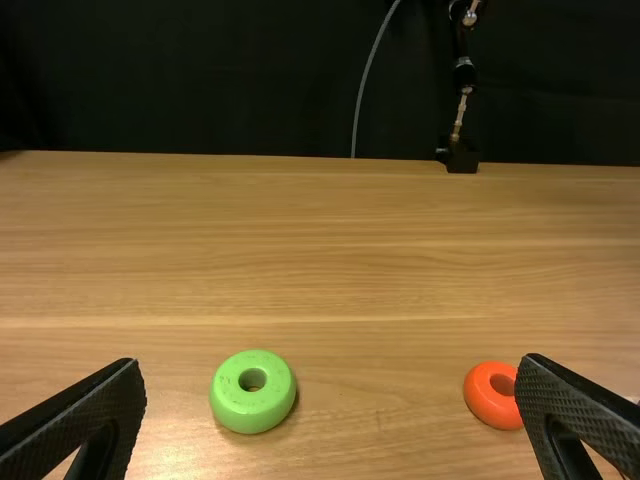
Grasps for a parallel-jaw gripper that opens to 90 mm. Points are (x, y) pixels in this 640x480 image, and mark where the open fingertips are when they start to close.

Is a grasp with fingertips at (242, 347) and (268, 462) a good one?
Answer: Yes

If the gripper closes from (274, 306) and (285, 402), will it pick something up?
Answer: No

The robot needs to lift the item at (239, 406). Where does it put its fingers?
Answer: [[192, 404], [310, 389]]

